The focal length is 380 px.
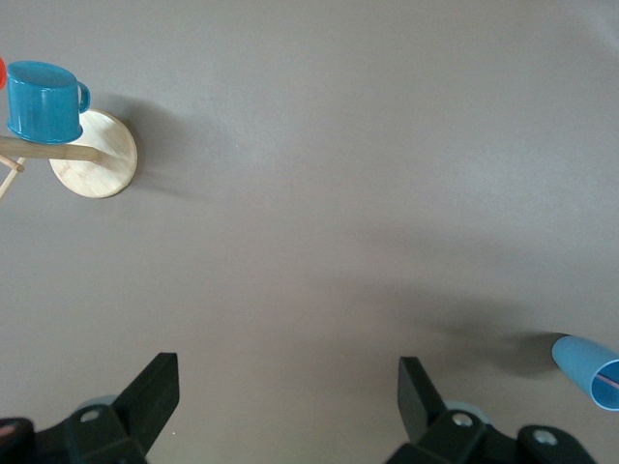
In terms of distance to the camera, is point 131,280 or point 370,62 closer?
point 370,62

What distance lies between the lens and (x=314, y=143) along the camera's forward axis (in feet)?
1.86

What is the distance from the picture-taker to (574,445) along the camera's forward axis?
0.10m

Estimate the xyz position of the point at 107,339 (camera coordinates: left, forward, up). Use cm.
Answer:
(34.2, 62.1, -17.3)

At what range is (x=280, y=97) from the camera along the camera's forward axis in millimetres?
557

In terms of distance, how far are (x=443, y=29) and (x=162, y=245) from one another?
0.53m

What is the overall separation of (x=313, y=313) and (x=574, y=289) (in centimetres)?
42.4

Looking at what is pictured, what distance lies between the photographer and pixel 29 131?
0.42 m

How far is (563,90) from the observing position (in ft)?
1.81

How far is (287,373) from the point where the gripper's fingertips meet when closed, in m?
0.50

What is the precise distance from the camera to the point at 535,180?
1.887 feet

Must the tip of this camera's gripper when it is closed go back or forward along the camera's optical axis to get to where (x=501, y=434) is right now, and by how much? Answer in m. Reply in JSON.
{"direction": "back", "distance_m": 0.058}

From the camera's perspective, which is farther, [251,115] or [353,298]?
[353,298]

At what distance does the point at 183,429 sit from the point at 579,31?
0.89m

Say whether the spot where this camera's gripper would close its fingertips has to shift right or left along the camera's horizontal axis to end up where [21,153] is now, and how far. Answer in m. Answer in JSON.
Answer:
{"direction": "left", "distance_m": 0.316}

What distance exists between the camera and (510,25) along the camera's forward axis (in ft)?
1.77

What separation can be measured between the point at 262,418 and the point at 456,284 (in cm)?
39.7

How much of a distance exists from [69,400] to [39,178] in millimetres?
378

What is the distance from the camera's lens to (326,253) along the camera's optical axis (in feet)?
1.95

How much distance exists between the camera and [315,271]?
0.60 metres

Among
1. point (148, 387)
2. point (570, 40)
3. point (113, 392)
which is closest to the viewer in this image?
point (148, 387)

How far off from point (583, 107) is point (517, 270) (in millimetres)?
262

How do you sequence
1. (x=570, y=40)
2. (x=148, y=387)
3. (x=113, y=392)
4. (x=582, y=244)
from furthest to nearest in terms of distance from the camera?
(x=113, y=392), (x=582, y=244), (x=570, y=40), (x=148, y=387)

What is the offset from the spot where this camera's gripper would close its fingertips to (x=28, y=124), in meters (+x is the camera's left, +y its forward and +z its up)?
(0.307, 0.250, 0.187)

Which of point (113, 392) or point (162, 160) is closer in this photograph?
point (162, 160)

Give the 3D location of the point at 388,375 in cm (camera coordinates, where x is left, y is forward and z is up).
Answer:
(-12.7, 62.9, -23.5)

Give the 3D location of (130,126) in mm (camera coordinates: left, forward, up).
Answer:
(277, 565, 167)
